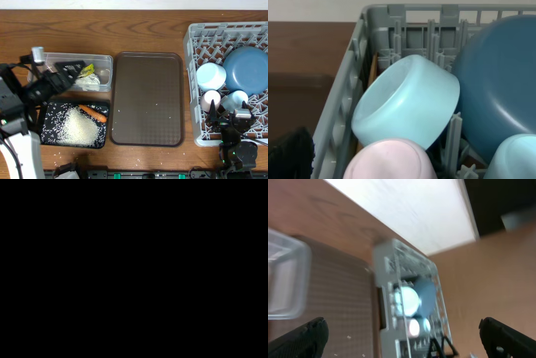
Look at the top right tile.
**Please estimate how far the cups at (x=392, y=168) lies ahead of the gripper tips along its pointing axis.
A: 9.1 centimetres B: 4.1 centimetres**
B

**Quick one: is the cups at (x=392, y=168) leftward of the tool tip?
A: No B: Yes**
B

